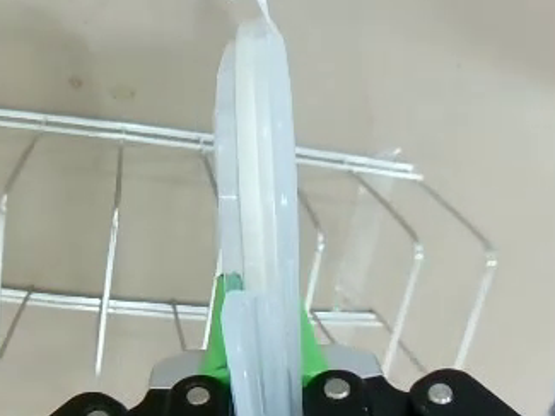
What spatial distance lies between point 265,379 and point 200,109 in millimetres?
201

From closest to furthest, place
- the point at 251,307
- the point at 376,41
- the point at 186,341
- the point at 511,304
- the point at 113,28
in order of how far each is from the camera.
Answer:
the point at 251,307, the point at 113,28, the point at 376,41, the point at 186,341, the point at 511,304

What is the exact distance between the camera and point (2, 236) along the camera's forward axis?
0.937ft

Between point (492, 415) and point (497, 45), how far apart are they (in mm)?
261

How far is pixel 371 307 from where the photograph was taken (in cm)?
34.6

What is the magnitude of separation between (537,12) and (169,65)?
201mm

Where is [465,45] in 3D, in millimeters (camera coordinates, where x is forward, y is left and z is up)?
(309, -99, 85)

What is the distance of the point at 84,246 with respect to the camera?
300mm

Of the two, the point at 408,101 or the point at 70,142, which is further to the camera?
the point at 408,101

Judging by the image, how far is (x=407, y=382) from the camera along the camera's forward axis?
0.363 meters

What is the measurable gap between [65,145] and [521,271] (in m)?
0.272

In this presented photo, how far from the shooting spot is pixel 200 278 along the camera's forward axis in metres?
0.318

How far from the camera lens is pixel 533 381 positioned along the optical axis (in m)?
0.394

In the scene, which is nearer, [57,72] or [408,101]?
[57,72]

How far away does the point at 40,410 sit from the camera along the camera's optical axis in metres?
0.323

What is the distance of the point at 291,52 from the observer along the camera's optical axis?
292mm

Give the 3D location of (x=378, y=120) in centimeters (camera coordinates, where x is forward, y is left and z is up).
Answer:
(31.2, -5.2, 4.4)

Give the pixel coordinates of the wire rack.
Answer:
(98, 246)
